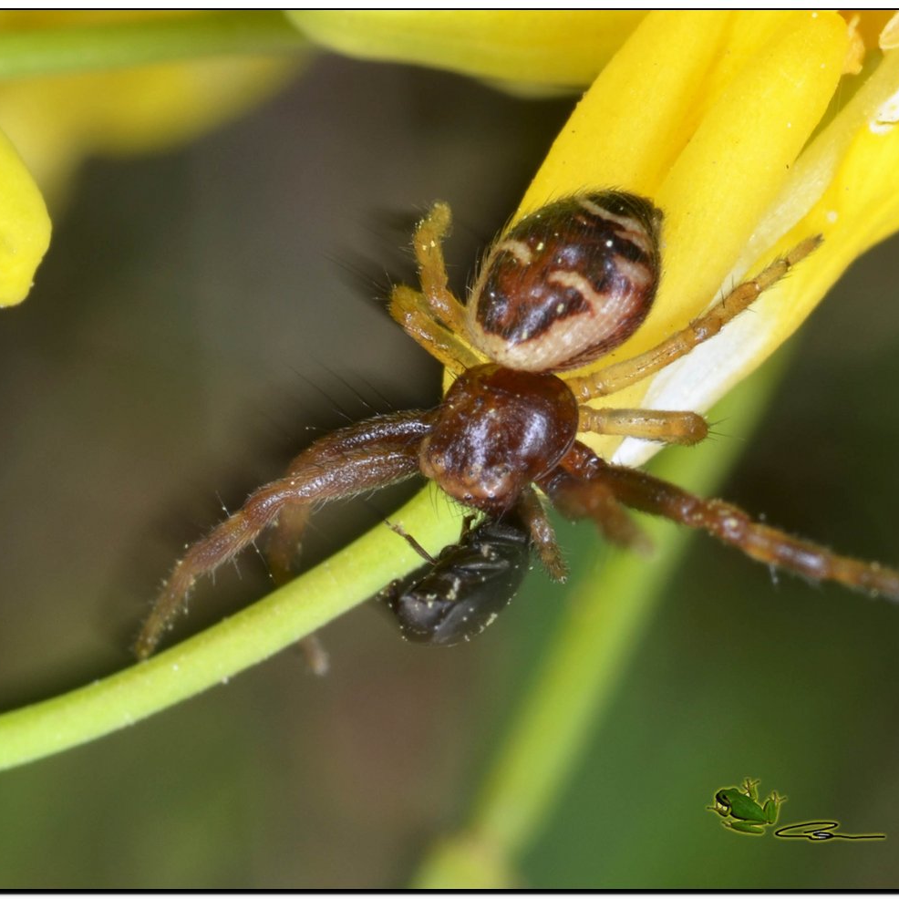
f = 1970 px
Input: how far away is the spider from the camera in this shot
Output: roughly 1.2 inches
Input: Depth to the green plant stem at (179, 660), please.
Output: roughly 1.0 inches
